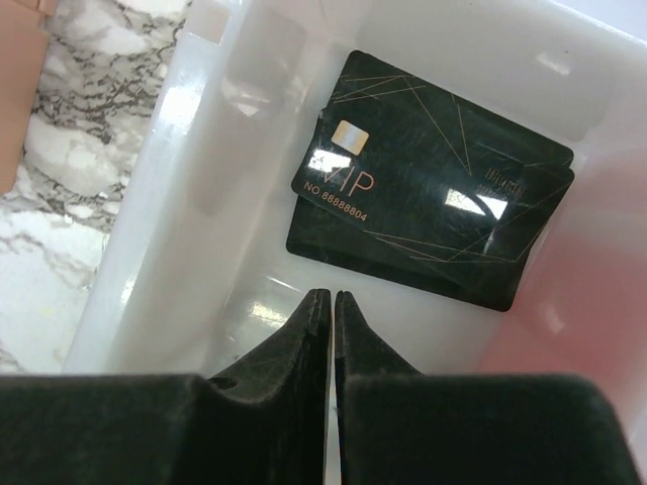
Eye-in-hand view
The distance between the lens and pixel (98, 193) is 0.17 m.
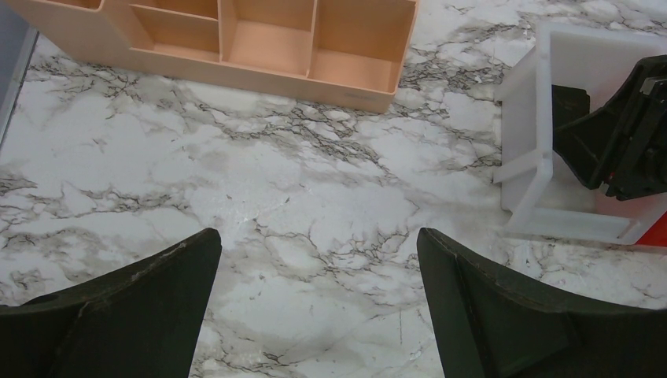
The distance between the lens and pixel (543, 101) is 0.28 m.
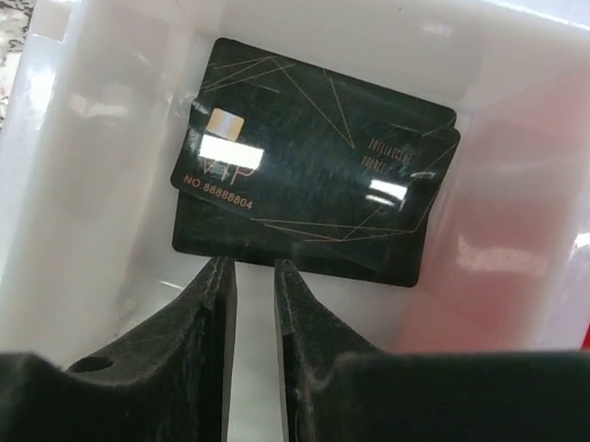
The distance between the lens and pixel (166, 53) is 0.15 m.
